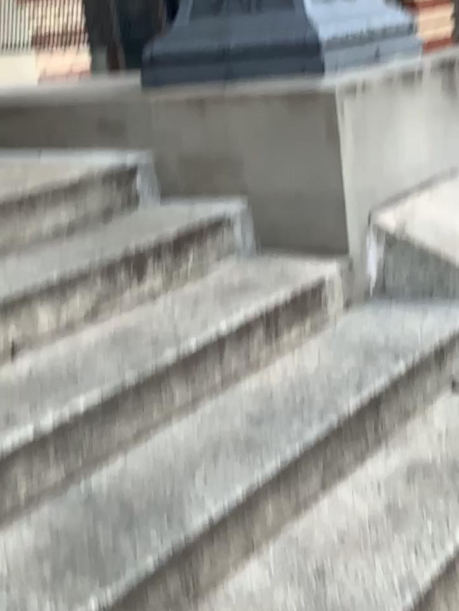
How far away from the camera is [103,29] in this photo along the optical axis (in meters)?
3.49

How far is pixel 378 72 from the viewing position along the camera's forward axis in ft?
9.07

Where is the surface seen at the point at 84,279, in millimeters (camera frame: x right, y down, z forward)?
(-340, -62, 2457)

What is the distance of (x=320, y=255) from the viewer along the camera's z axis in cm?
273

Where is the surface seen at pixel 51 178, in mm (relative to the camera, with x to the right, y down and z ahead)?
(-465, -333, 2728)

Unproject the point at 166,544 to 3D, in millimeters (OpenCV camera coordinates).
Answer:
(-103, 393, 1720)

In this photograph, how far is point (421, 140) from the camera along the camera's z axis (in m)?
3.00

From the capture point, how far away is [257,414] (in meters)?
2.12

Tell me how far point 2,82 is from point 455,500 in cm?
260

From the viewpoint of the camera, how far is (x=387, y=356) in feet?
7.73

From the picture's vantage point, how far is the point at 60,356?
2132 millimetres

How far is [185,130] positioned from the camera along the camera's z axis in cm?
290

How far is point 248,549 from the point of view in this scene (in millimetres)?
1846

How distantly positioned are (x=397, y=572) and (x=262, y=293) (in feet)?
2.94
